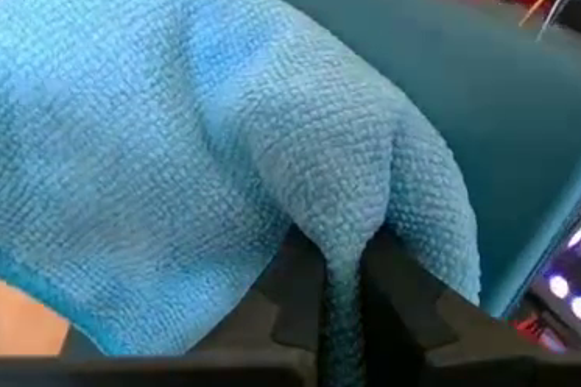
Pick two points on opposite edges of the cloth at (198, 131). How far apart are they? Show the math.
Actual size ≈ 8.4 cm
Edge pixels: (78, 328), (280, 0)
Apparent size = √((280 − 78)² + (328 − 0)²) = 385 px
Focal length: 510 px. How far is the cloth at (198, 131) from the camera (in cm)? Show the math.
Distance = focal length × actual size ÷ apparent size = 510 × 8.4 ÷ 385 = 11.1 cm
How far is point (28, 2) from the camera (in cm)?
10.3
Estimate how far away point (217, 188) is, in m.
0.111
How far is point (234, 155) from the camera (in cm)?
10.7
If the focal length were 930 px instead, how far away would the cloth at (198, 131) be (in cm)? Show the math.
Distance = focal length × actual size ÷ apparent size = 930 × 8.4 ÷ 385 = 20.3 cm
